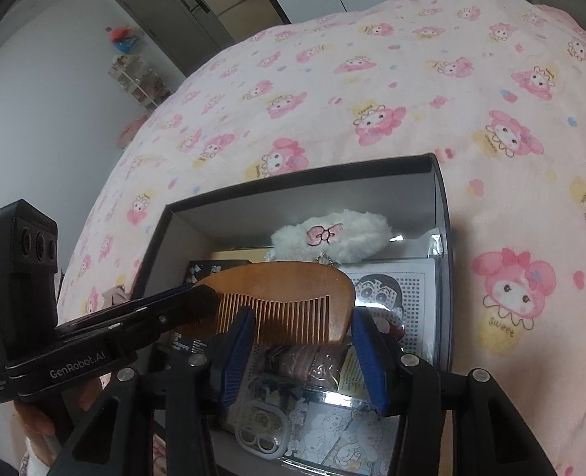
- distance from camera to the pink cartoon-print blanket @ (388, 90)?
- Roughly 33.5 centimeters from the viewpoint.
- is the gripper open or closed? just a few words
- partly open, around something
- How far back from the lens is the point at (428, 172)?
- I'd estimate 15.9 centimeters.
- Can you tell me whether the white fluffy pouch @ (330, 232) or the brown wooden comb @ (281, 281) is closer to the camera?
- It's the brown wooden comb.
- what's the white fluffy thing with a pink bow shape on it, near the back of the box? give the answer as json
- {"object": "white fluffy pouch or soft toy"}
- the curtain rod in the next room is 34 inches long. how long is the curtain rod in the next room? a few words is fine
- 34 inches
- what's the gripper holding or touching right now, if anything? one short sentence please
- it's holding a brown wooden comb.
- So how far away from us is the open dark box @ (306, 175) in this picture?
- I'd say 19.9 centimeters.
